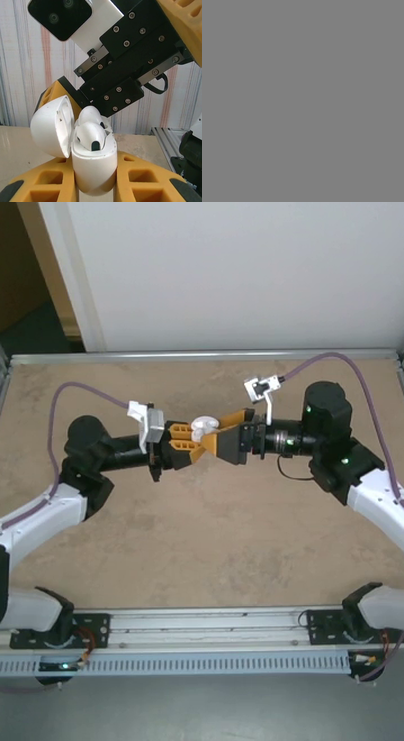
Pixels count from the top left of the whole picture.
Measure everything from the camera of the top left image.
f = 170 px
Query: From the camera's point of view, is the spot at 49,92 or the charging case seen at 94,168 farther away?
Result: the spot at 49,92
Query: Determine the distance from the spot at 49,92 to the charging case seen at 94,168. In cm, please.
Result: approximately 10 centimeters
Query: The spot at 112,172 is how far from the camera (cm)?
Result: approximately 7 centimeters
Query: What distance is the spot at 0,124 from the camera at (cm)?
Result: approximately 80 centimeters
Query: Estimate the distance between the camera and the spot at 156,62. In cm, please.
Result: approximately 15 centimeters
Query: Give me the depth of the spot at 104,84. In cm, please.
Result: approximately 16 centimeters
